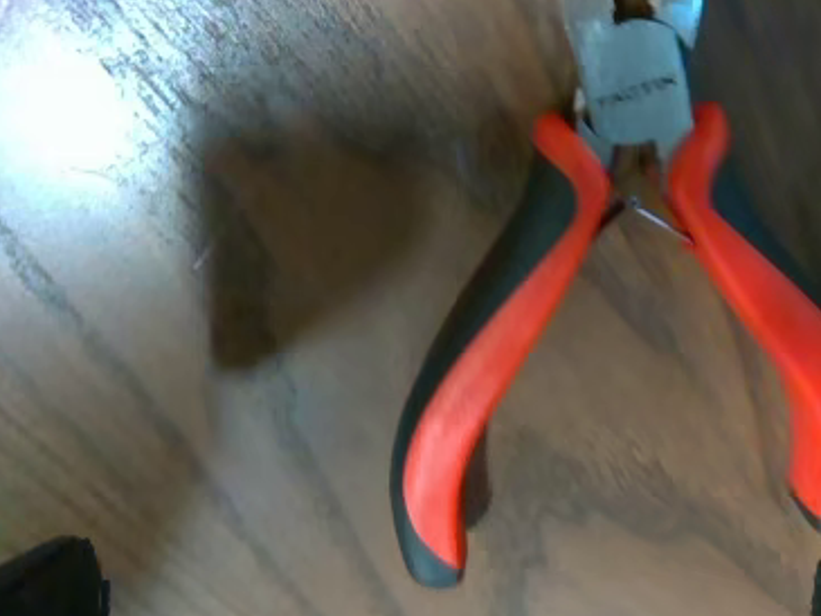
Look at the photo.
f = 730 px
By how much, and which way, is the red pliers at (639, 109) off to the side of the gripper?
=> Right: 0.9 in
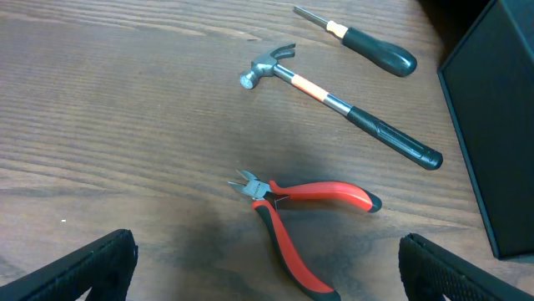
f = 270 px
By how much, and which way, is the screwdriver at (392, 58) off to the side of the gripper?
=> Right: 4.6 in
